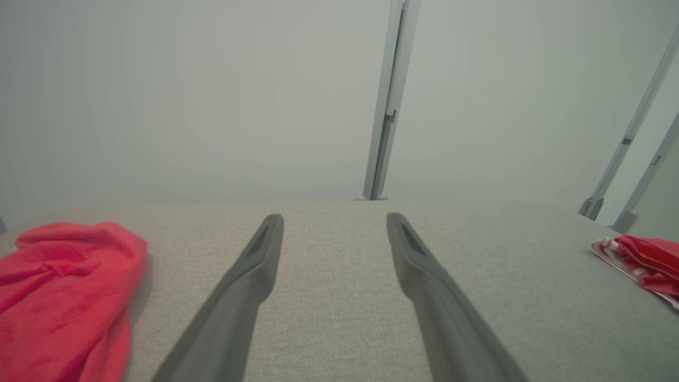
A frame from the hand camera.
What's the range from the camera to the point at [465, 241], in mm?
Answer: Approximately 371 millimeters.
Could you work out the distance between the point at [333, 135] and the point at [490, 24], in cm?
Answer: About 50.8 centimeters, straight-line.
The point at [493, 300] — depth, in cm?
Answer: 27.0 centimeters or so.
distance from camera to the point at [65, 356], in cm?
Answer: I'd estimate 15.0 centimeters.
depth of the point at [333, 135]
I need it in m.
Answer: About 0.705 meters.
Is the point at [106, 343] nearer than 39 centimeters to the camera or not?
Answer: yes
